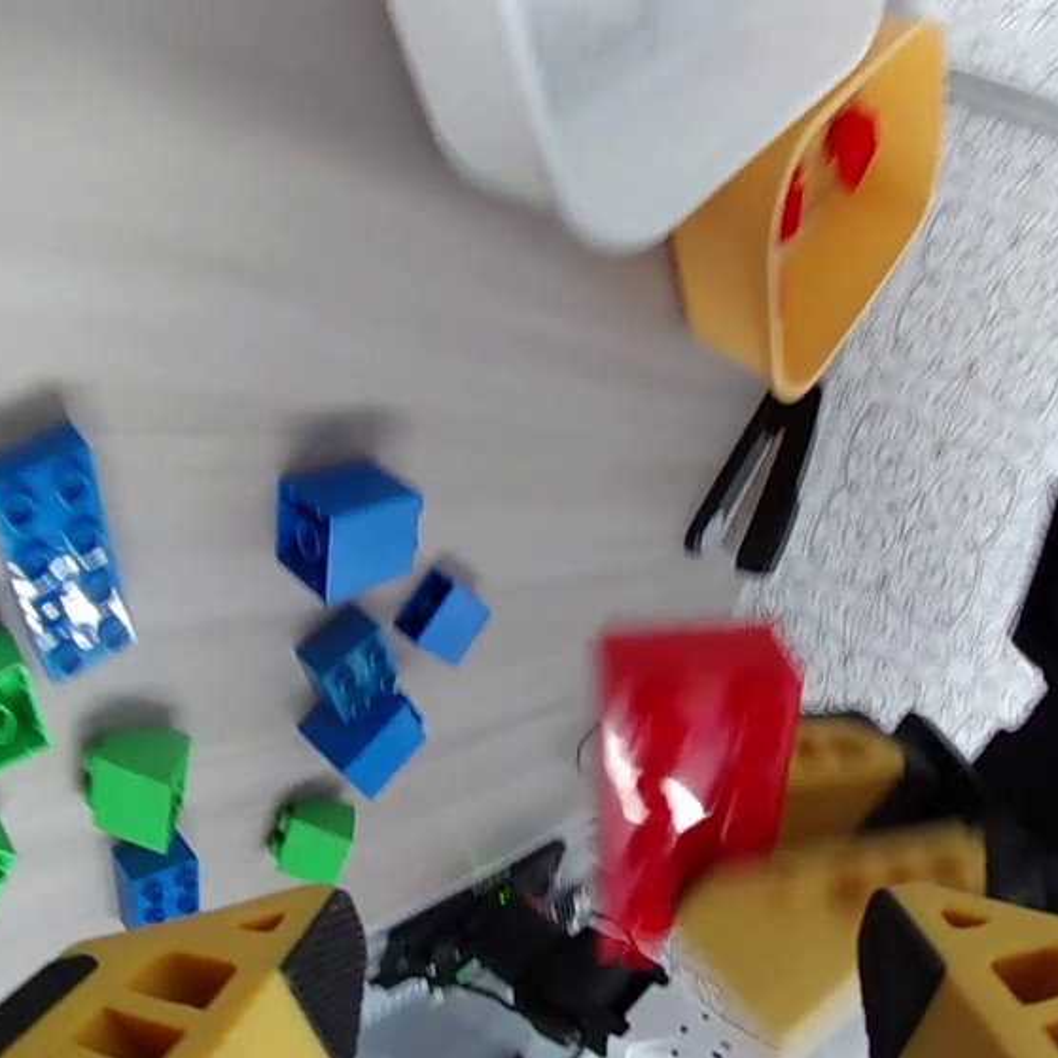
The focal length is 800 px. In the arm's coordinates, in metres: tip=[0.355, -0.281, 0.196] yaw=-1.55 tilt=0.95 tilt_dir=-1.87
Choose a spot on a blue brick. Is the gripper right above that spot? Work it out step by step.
Blue brick: pixel (44, 481)
Where the gripper would land: (64, 481)
Error right in the image ~ -0.004 m
Error up in the image ~ 0.002 m
Image right, in the arm's axes = (cos(yaw), sin(yaw)) = (cos(-1.55), sin(-1.55)) = (0.021, -1.000)
Image up, in the arm's axes = (-sin(yaw), cos(yaw)) = (1.000, 0.021)
Move = error right * image right + error up * image up = -0.004 * (0.021, -1.000) + 0.002 * (1.000, 0.021) = (0.002, 0.004) m
New position = tip + move = (0.355, -0.281) + (0.002, 0.004) = (0.357, -0.277) m
Length of the move = sqrt(0.002**2 + 0.004**2) = 0.004 m
Lined up (within 0.02 m)? 0.004 < 0.02, so yes
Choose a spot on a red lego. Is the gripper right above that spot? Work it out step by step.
Red lego: pixel (695, 701)
Where the gripper would land: (64, 481)
Error right in the image ~ 0.040 m
Error up in the image ~ 0.001 m
Image right, in the arm's axes = (cos(yaw), sin(yaw)) = (cos(-1.55), sin(-1.55)) = (0.021, -1.000)
Image up, in the arm's axes = (-sin(yaw), cos(yaw)) = (1.000, 0.021)
Move = error right * image right + error up * image up = 0.040 * (0.021, -1.000) + 0.001 * (1.000, 0.021) = (0.002, -0.040) m
New position = tip + move = (0.355, -0.281) + (0.002, -0.040) = (0.357, -0.321) m
Length of the move = sqrt(0.002**2 + (-0.040)**2) = 0.040 m
Lined up (within 0.02 m)? 0.040 >= 0.02, so no
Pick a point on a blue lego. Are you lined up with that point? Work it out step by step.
Blue lego: pixel (154, 884)
Where the gripper would land: (64, 481)
Error right in the image ~ -0.046 m (measured parallel to the ground, though from here the point appears right of the landing spot)
Error up in the image ~ -0.158 m
Image right, in the arm's axes = (cos(yaw), sin(yaw)) = (cos(-1.55), sin(-1.55)) = (0.021, -1.000)
Image up, in the arm's axes = (-sin(yaw), cos(yaw)) = (1.000, 0.021)
Move = error right * image right + error up * image up = -0.046 * (0.021, -1.000) + (-0.158) * (1.000, 0.021) = (-0.159, 0.043) m
New position = tip + move = (0.355, -0.281) + (-0.159, 0.043) = (0.196, -0.238) m
Length of the move = sqrt((-0.159)**2 + 0.043**2) = 0.165 m
Lined up (within 0.02 m)? 0.165 >= 0.02, so no
